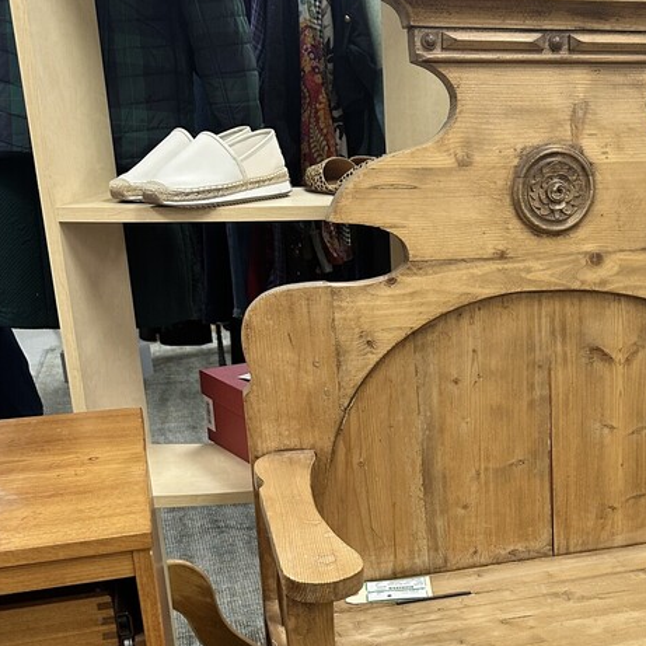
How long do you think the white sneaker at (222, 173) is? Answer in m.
0.23
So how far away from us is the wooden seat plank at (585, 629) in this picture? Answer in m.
2.51
